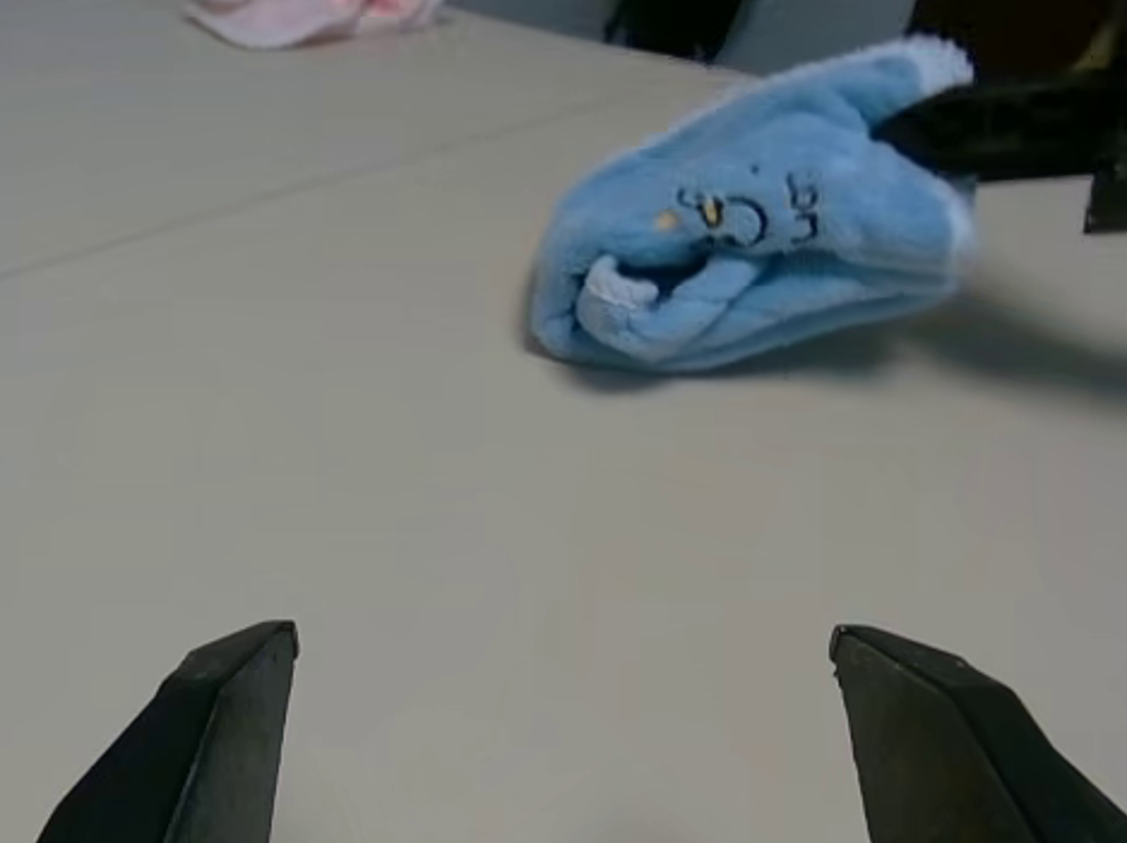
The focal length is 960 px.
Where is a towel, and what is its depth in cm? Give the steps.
Pixel: (760, 229)
Opposite edges: (535, 281), (923, 169)
Size in the image = sqrt((923 - 535)^2 + (281 - 169)^2) = 404 px
Real size: about 13.0 cm
Distance = focal length * real size / size in the image = 960 * 13.0 / 404 = 30.9 cm
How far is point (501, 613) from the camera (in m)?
0.250
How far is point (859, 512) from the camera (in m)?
0.297
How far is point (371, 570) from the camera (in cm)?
26.1
